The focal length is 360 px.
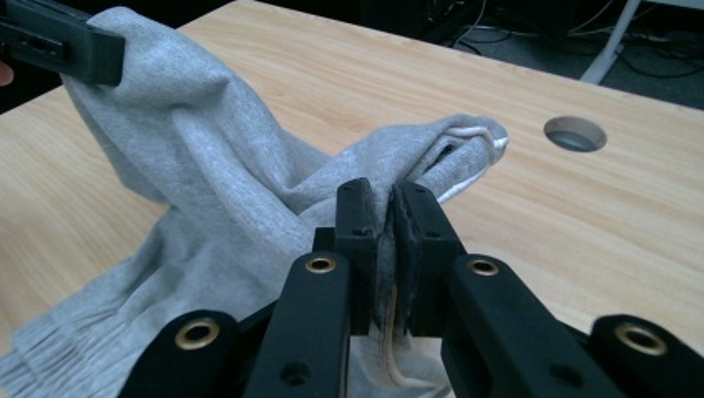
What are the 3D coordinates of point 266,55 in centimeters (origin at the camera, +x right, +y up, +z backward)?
(-10.9, 18.3, -46.0)

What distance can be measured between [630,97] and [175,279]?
16.56 inches

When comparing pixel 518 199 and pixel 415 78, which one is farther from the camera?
pixel 415 78

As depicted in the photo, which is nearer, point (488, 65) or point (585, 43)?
point (488, 65)

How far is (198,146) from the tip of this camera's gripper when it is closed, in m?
0.088

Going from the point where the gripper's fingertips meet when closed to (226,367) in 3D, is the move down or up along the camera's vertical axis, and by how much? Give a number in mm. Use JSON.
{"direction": "down", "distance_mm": 18}

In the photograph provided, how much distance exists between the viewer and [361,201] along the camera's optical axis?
0.090 m

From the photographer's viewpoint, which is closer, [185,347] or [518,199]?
[185,347]

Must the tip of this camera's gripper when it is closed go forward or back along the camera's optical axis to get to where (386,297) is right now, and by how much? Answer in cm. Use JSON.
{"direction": "back", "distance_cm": 2.0}

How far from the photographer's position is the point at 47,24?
14.5 cm

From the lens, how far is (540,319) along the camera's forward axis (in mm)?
57

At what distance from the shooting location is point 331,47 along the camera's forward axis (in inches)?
18.10

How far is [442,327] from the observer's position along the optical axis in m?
0.078

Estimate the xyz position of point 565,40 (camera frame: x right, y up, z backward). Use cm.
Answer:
(97.8, 72.4, -163.7)

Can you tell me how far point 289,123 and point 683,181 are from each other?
1.083ft

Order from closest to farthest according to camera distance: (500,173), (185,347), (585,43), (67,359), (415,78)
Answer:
(185,347) → (67,359) → (500,173) → (415,78) → (585,43)

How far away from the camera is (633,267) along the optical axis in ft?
0.748

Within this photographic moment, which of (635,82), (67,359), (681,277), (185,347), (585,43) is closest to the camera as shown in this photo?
(185,347)

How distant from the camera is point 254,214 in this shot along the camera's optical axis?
0.116 meters

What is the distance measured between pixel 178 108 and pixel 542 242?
236 millimetres

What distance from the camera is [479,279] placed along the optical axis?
0.221 ft

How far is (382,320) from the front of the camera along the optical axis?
0.090m

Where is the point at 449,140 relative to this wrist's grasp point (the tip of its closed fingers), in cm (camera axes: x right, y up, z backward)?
(2.3, 2.6, -0.6)

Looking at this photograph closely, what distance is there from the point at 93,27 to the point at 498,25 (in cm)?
200.7

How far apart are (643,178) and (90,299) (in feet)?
1.306

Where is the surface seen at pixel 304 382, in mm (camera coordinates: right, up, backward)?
(-6, -24, -48)

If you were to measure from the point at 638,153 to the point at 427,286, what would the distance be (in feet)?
1.021
